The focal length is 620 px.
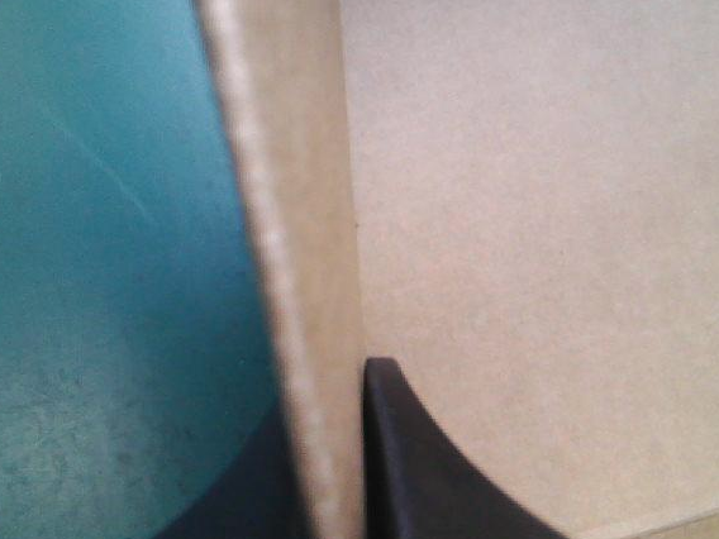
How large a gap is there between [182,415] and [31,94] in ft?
0.424

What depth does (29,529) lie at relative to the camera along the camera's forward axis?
229 mm

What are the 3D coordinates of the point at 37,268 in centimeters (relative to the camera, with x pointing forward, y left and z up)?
(22.5, 11.7, 0.0)

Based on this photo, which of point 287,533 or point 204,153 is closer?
point 287,533

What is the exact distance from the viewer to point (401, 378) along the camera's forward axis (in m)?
0.108

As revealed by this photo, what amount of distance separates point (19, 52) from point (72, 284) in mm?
86

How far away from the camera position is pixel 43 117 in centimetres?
22.4

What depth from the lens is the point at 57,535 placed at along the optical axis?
0.754 feet

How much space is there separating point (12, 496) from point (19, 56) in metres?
0.159

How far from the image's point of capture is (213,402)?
231mm

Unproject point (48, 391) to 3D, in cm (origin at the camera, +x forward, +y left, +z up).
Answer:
(22.7, 11.2, -4.4)

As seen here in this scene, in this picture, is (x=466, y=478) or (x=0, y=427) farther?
(x=0, y=427)

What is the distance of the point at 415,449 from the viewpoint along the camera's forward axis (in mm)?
85

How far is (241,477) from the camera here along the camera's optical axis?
0.079m

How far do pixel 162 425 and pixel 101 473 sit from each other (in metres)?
0.027

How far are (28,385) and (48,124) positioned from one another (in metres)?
0.095

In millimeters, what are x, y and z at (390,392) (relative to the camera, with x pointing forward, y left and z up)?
(101, -5, -20)

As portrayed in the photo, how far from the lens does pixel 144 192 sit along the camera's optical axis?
0.743 feet

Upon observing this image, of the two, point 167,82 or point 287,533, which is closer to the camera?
point 287,533

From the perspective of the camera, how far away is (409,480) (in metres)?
0.078

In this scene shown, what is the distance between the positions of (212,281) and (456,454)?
16.0cm
